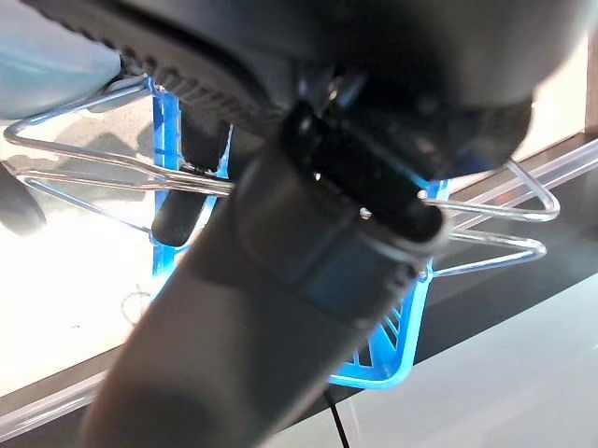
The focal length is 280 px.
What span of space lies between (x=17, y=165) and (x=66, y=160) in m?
0.066

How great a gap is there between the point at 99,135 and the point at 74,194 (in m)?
0.099

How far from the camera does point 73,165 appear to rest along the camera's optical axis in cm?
42.0

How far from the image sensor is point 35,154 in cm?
40.6

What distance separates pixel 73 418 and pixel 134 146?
0.504 meters

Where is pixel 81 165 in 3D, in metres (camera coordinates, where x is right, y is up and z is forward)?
(-0.328, 0.110, 0.422)

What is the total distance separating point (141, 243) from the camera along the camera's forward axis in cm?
47.3

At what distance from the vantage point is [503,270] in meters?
0.510

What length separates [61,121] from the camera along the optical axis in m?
0.395

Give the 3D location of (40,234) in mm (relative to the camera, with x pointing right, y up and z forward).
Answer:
(-406, 7, 437)

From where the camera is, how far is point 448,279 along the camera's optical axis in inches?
19.41

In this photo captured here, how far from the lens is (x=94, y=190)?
43.3 centimetres

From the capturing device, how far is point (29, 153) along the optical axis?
40.4cm
